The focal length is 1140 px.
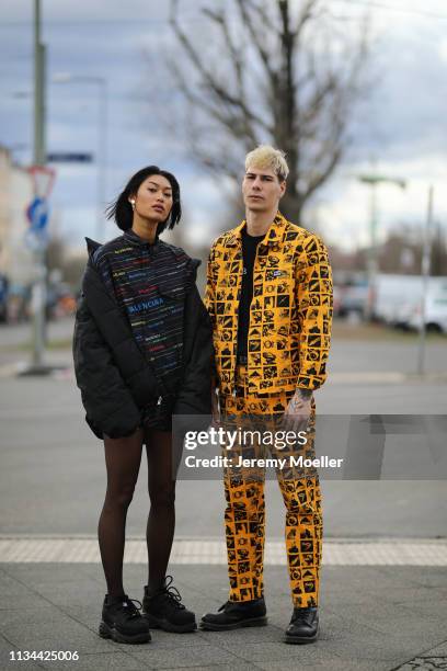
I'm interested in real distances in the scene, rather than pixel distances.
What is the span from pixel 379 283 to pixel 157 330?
177 feet

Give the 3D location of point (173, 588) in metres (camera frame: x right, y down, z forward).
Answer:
(-0.21, 1.08, 4.86)

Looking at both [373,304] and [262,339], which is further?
[373,304]

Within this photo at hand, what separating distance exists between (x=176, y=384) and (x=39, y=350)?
17.3 metres

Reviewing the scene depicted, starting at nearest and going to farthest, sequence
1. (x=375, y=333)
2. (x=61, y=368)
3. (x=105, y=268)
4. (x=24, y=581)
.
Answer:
(x=105, y=268) → (x=24, y=581) → (x=61, y=368) → (x=375, y=333)

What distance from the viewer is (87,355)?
444 cm

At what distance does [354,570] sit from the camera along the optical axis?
5.91 metres

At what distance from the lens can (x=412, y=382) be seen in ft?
65.7

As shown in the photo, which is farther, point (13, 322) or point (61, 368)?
point (13, 322)

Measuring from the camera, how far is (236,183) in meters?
37.2

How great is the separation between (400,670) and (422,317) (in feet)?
57.4

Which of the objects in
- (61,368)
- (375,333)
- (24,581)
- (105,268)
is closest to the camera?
(105,268)

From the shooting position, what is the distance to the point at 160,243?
4.70m

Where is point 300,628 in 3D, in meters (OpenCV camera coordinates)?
(0.30, 1.15, 4.46)

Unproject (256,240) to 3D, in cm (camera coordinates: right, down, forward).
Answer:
(14, -39, 467)

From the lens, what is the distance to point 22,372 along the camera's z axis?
20703 millimetres

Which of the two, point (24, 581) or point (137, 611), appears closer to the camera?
point (137, 611)

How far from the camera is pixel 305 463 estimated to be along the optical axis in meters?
4.58

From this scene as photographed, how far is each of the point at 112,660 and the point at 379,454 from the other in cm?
153

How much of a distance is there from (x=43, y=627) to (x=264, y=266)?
1.73 metres

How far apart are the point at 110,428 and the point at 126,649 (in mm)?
846

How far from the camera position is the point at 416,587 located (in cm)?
550

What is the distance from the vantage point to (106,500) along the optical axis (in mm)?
4590
